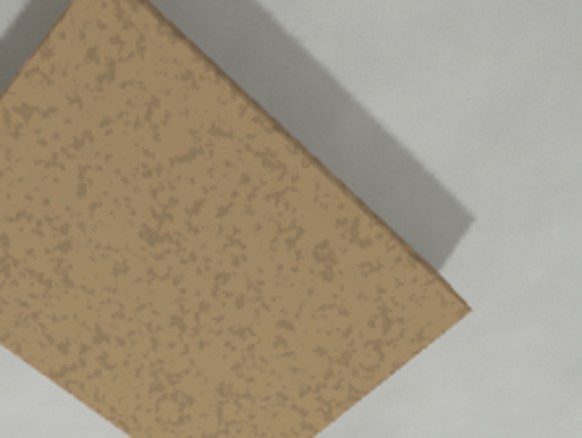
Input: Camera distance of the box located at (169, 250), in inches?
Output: 6.6 inches
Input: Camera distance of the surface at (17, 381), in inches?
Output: 8.0 inches
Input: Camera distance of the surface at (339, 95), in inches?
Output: 7.5 inches
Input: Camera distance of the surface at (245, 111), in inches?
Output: 6.3 inches
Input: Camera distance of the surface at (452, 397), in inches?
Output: 9.1 inches
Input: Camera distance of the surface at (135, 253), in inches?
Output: 6.6 inches
